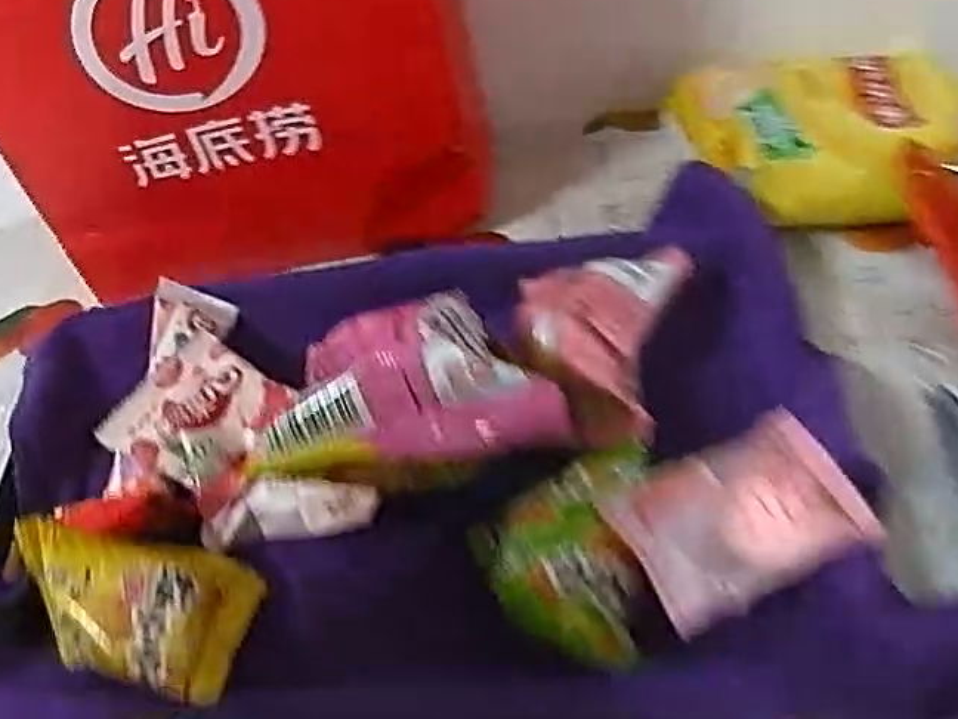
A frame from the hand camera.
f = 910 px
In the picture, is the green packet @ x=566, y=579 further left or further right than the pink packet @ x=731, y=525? Left.
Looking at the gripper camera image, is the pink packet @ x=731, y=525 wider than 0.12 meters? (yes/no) No.
